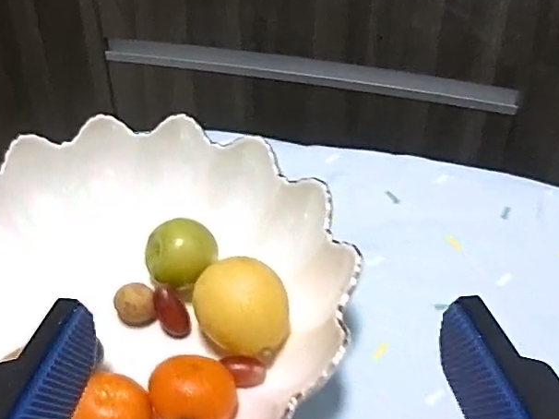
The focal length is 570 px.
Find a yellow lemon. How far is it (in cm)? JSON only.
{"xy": [241, 305], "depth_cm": 31.0}
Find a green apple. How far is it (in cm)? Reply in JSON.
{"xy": [181, 249], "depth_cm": 34.8}
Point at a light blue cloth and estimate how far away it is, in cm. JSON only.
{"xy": [490, 272], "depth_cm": 38.7}
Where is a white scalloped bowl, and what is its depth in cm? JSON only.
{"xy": [38, 199], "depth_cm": 39.6}
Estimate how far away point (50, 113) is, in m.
0.930
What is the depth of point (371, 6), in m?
0.673
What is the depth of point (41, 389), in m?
0.085
